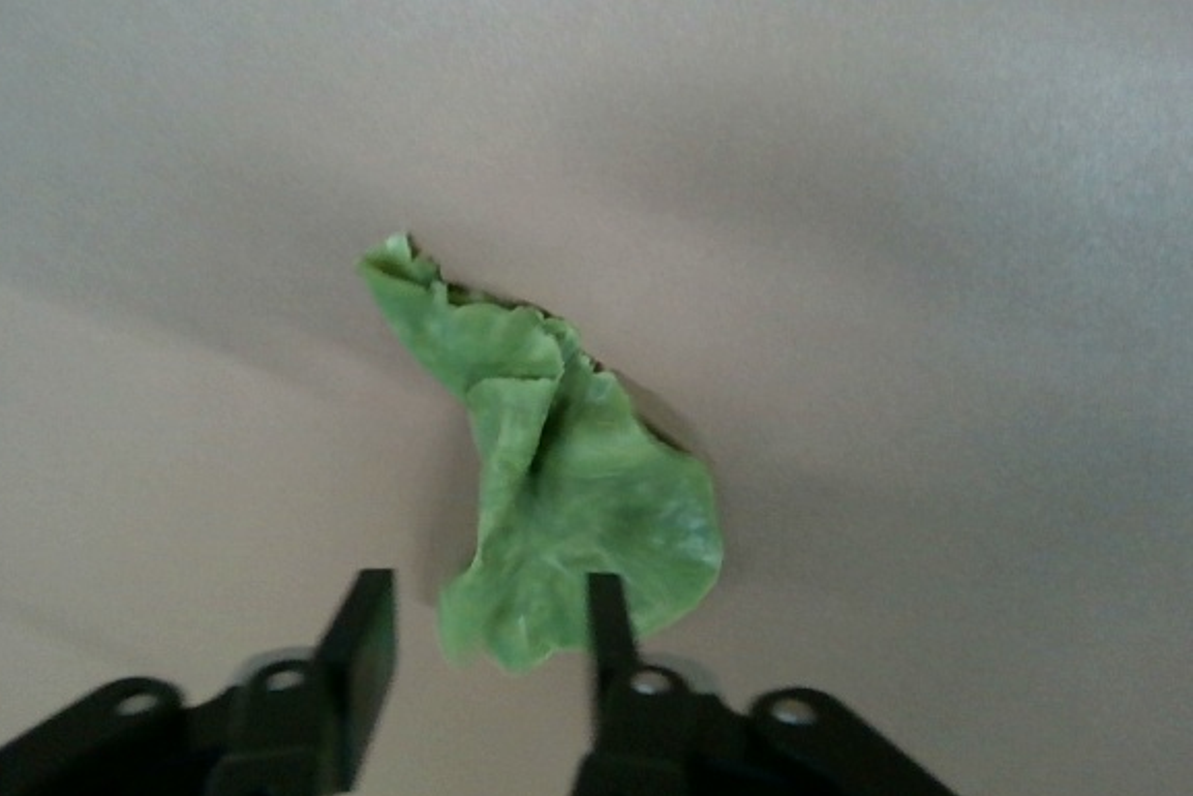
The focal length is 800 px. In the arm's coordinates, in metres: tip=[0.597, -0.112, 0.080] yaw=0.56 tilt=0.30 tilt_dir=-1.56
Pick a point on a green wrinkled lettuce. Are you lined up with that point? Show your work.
Green wrinkled lettuce: at (584, 493)
Going straight down, the gripper lands at: (543, 460)
Offset right in the image ≈ 0.012 m
Offset up in the image ≈ -0.010 m
Image right, in the arm's axes = (cos(yaw), sin(yaw)) = (cos(0.56), sin(0.56)) = (0.847, 0.531)
Image up, in the arm's axes = (-sin(yaw), cos(yaw)) = (-0.531, 0.847)
Move = offset right * image right + offset up * image up = 0.012 * (0.847, 0.531) + (-0.010) * (-0.531, 0.847) = (0.015, -0.002) m
New position = tip + move = (0.597, -0.112) + (0.015, -0.002) = (0.612, -0.114) m
Distance to move = sqrt(0.015^2 + (-0.002)^2) = 0.015 m
Lined up (within 0.02 m)? 0.015 < 0.02, so yes
